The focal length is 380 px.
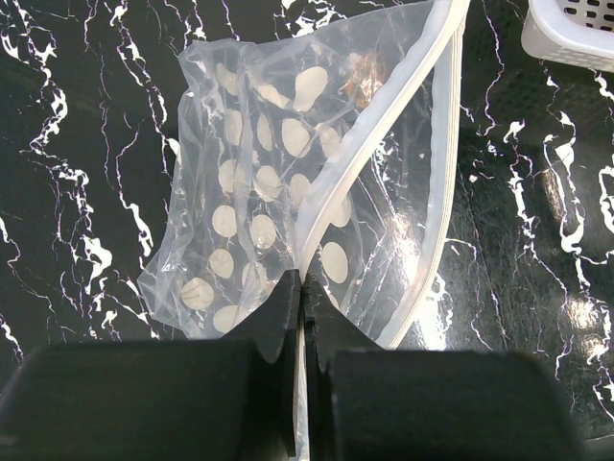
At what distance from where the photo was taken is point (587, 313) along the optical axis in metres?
0.33

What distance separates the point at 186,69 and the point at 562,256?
1.245 ft

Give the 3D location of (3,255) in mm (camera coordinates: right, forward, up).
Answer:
(-310, 376, -22)

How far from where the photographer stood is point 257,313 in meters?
0.10

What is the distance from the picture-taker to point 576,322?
328mm

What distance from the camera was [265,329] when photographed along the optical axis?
9.0 cm

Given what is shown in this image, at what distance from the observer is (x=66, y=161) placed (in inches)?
14.30

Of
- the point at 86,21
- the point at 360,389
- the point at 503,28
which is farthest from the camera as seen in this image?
the point at 86,21

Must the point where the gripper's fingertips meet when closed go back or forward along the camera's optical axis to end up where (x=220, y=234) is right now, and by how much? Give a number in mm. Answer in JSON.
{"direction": "forward", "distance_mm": 194}

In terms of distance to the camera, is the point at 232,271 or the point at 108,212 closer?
the point at 232,271

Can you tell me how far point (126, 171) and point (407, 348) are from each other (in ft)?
1.03

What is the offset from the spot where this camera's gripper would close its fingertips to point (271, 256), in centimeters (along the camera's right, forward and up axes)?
(-3.0, 17.8, -0.1)

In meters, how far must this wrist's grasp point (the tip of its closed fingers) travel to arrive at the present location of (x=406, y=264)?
0.21

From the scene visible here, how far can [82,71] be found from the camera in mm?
356

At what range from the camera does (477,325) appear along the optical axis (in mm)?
337

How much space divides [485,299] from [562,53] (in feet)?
0.68

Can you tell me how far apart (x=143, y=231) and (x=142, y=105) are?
12.0cm

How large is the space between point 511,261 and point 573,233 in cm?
5.7

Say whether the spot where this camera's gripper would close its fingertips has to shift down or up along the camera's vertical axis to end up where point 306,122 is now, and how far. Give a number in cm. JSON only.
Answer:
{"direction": "up", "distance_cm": 11.9}

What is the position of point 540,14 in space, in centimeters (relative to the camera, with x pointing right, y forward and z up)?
(13.6, 21.7, 12.8)

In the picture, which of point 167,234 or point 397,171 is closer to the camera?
point 397,171

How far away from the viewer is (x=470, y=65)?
1.057 ft

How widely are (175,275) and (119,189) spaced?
0.10m

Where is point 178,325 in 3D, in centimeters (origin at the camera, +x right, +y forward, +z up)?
(-12.5, 36.1, -8.8)

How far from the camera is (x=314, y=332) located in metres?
0.09

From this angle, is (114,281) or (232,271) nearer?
(232,271)

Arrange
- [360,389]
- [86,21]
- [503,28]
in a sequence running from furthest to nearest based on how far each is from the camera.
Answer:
1. [86,21]
2. [503,28]
3. [360,389]
